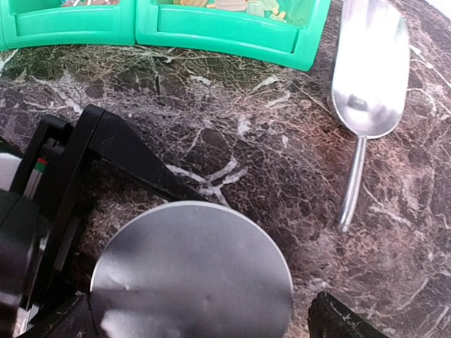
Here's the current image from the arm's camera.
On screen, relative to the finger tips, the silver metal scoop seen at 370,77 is higher.
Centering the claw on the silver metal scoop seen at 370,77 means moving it 11.6 cm to the right and 8.8 cm up.
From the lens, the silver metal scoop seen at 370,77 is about 14.3 cm away.
